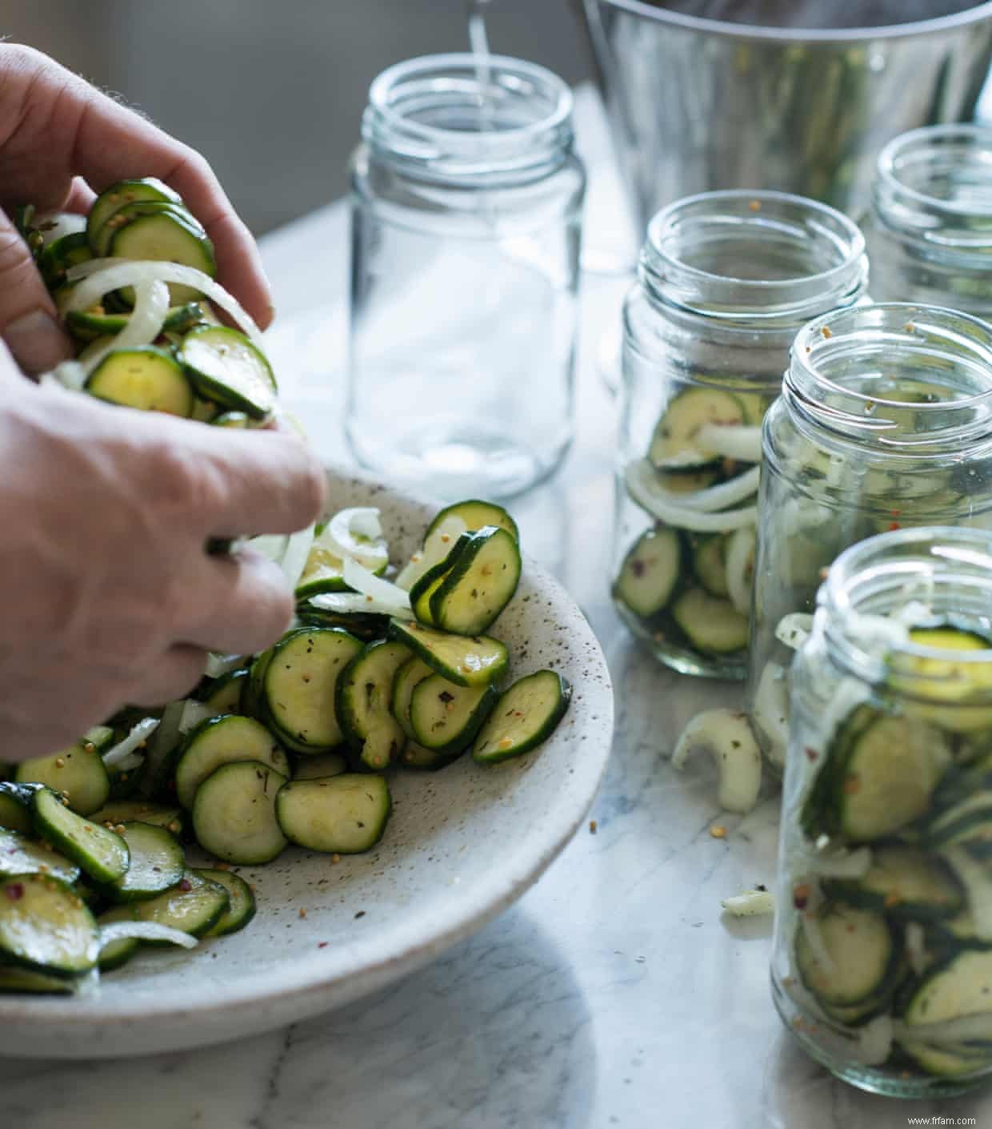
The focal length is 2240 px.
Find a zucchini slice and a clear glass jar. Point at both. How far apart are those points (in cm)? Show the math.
Zucchini slice: pixel (371, 705), depth: about 63.7 cm
Clear glass jar: pixel (711, 405), depth: about 71.5 cm
Gap across the image: about 13.8 cm
Depth gap = 71.5 - 63.7 = 7.8 cm
Total distance = sqrt(gap across the image^2 + depth gap^2) = sqrt(13.8^2 + 7.8^2) = 15.9 cm
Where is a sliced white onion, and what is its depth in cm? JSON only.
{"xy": [161, 272], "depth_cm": 60.2}
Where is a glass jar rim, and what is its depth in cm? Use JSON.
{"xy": [758, 227], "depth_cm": 75.9}
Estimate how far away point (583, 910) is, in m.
0.640
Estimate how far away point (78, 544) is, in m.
0.518
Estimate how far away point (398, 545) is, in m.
0.717
